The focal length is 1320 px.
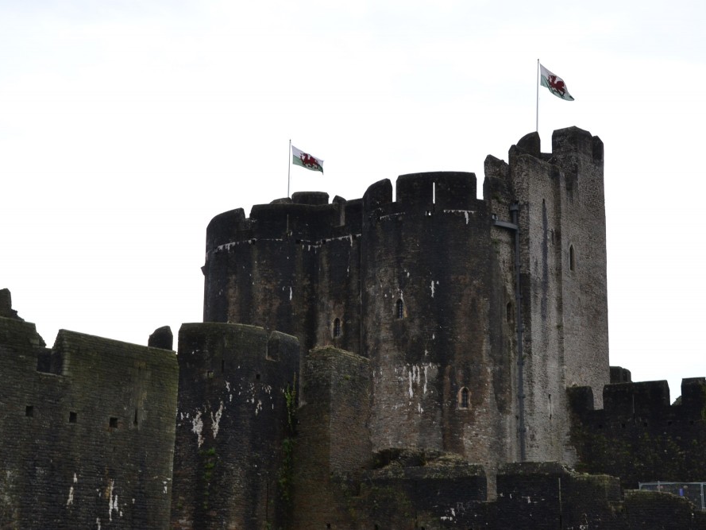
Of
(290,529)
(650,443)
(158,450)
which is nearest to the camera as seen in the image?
(158,450)

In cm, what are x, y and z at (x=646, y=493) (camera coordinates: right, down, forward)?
(661, 514, 2972)

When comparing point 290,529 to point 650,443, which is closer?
point 290,529

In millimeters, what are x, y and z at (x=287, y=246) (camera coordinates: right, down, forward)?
(-2242, -621, 44731)

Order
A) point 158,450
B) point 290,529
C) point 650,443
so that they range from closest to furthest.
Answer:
point 158,450 < point 290,529 < point 650,443

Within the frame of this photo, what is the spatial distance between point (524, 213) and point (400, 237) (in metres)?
4.38

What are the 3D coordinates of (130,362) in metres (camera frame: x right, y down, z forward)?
(-4.39, 1.93, 25.94)

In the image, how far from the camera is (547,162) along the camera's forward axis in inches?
1768

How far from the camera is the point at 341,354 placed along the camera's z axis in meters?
32.6

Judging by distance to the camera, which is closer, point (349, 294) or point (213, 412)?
point (213, 412)

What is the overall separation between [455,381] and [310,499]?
374 inches

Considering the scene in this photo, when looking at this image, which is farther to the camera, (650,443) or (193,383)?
(650,443)

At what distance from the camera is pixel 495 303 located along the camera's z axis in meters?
40.9

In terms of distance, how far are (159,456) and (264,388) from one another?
216 inches

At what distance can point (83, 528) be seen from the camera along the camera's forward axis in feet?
80.7

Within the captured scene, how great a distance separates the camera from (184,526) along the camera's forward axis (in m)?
29.6

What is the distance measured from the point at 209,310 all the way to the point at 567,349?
489 inches

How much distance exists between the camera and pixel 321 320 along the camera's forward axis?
4399 cm

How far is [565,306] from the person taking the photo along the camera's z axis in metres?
43.7

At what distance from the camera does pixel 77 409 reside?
24905 mm

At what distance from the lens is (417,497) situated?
31.2 meters

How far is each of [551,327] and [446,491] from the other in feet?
42.9

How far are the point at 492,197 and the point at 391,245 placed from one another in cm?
366
